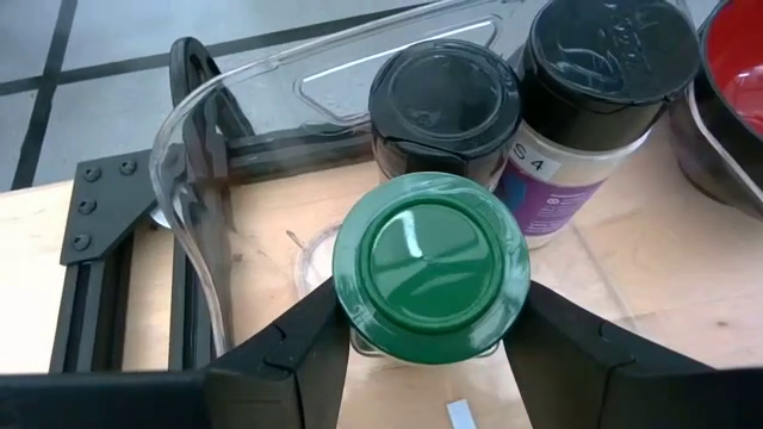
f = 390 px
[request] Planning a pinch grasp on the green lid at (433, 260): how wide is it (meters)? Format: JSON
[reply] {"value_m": 0.04}
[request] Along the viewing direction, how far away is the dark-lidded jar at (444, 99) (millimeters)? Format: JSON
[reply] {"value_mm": 100}
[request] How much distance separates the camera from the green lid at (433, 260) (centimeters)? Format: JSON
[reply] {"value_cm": 8}
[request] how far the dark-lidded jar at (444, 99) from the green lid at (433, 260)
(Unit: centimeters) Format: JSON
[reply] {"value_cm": 4}
